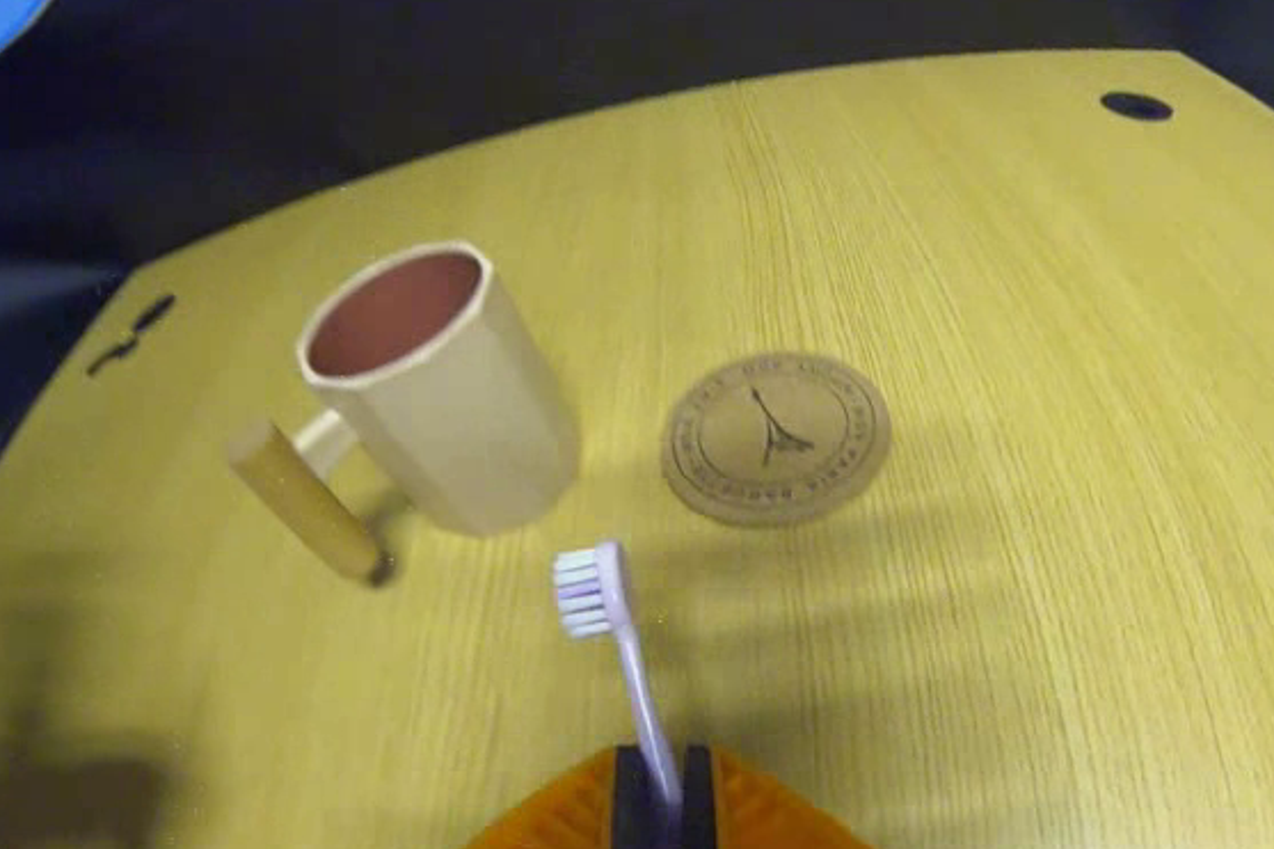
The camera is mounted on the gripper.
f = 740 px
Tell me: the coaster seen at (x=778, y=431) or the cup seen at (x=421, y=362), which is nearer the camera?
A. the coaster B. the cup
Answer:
B
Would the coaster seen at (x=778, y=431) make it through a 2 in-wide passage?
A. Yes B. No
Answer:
B
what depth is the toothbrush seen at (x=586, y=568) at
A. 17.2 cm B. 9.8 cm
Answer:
A
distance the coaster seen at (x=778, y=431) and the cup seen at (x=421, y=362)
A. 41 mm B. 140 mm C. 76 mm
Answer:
B
